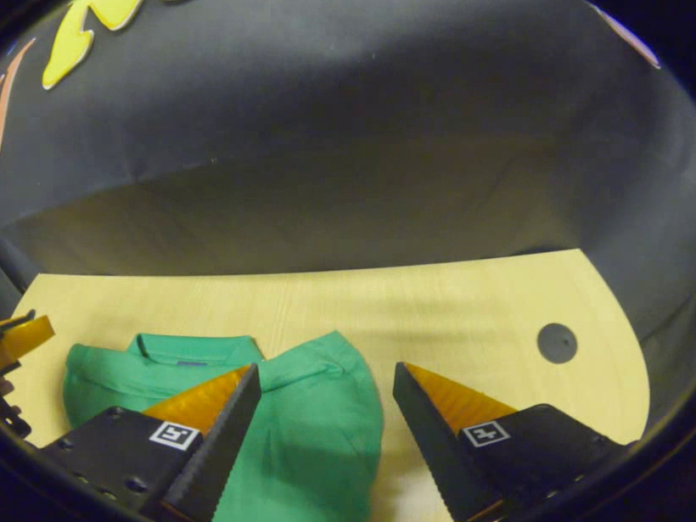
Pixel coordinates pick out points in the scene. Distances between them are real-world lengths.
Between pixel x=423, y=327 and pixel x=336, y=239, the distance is 132 mm.
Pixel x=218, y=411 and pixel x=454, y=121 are 232 mm apart.
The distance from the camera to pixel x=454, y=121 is 156 mm.
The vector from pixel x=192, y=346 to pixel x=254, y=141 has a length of 232 mm.
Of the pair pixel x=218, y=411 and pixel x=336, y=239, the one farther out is pixel x=336, y=239.
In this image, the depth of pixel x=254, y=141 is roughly 165 mm.
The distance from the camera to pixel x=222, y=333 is 257 mm.
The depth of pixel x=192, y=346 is 236 mm.
